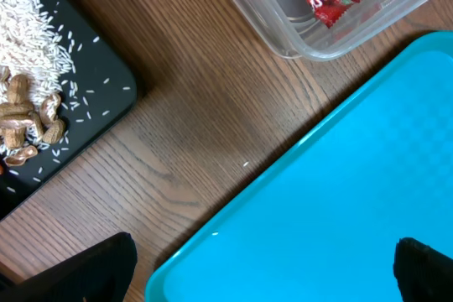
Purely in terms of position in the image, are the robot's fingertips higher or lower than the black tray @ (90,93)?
Lower.
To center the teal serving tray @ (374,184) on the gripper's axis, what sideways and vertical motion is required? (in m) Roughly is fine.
Right: 0.11 metres, then down: 0.08 metres.
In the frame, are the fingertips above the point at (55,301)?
Yes.
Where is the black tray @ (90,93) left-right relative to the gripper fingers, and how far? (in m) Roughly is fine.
Left: 0.15 metres.
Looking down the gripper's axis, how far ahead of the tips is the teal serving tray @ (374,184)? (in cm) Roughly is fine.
17 centimetres.
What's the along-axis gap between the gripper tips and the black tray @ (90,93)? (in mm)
159 millimetres.
